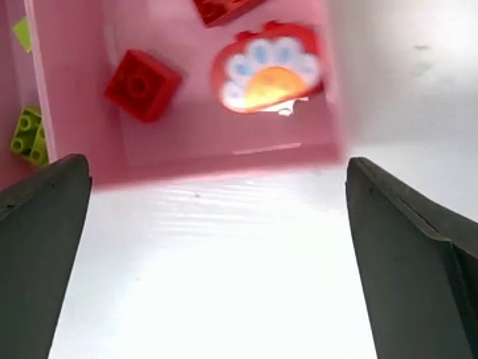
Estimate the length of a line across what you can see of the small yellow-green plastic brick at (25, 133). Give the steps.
True size ≈ 3.1 cm
Opposite edges: (19, 154), (34, 107)
Size in pixels = √((34 − 19)² + (154 − 107)²) = 49 px
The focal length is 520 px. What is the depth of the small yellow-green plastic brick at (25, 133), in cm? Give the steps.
Depth = focal length × true size / size in pixels = 520 × 3.1 / 49 = 32.9 cm
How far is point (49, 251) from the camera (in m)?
0.121
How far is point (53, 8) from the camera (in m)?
0.282
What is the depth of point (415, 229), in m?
0.092
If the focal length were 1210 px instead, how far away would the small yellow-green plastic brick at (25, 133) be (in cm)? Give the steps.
Depth = focal length × true size / size in pixels = 1210 × 3.1 / 49 = 76.6 cm
